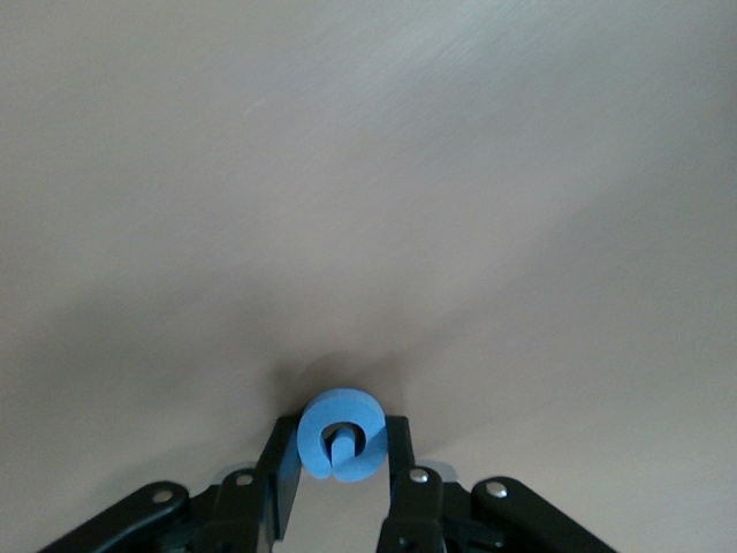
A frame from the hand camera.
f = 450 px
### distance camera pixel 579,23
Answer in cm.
Around 14.2 centimeters.

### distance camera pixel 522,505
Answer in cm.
Around 10.2 centimeters.

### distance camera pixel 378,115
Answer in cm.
Around 14.2 centimeters.

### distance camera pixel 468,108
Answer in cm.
Around 14.4 centimeters.

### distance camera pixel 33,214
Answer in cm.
Around 14.0 centimeters.

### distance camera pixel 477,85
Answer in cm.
Around 14.3 centimeters.

